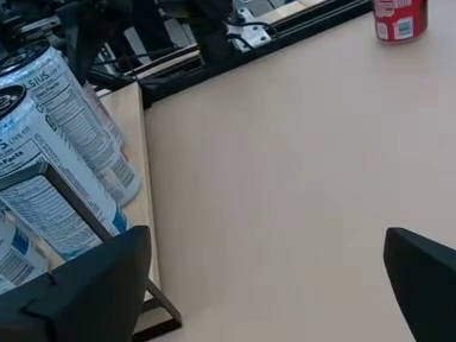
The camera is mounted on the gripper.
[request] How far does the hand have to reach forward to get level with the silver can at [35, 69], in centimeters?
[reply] approx. 20.3 centimeters
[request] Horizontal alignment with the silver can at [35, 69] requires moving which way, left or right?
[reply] left
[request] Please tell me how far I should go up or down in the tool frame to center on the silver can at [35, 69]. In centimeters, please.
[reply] 3.3 centimeters up
